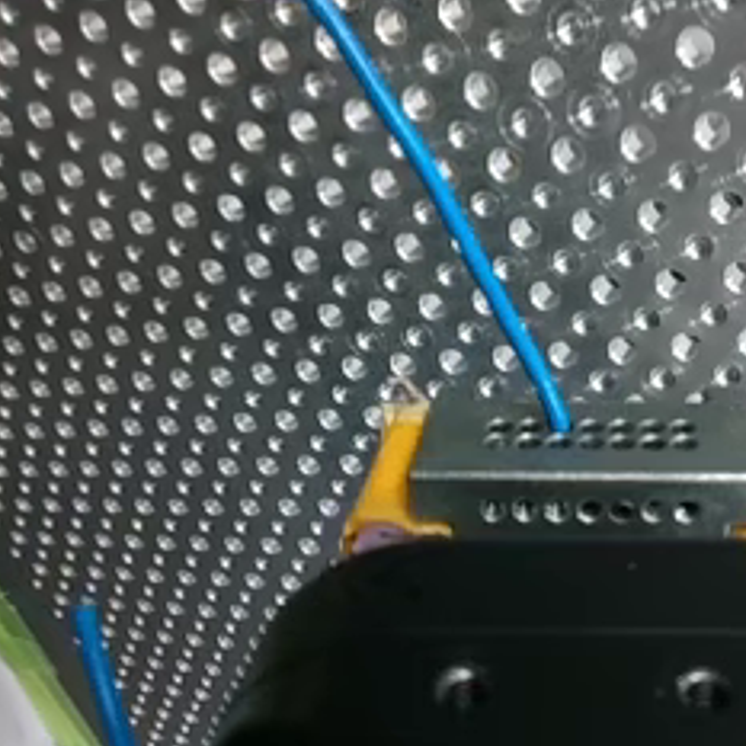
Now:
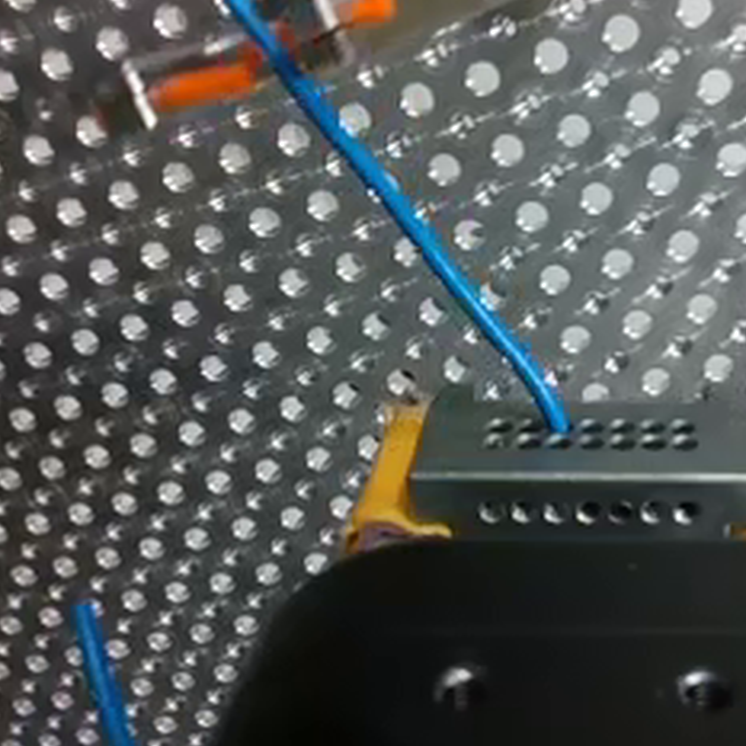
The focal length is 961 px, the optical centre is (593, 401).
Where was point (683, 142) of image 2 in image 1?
out of view
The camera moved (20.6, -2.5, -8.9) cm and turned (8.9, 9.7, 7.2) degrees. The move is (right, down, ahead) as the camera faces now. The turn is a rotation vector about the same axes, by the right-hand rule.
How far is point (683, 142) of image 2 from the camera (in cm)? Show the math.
Same point in image 1: out of view, so can't triangulate
Depth by eye ≈ 28.7 cm
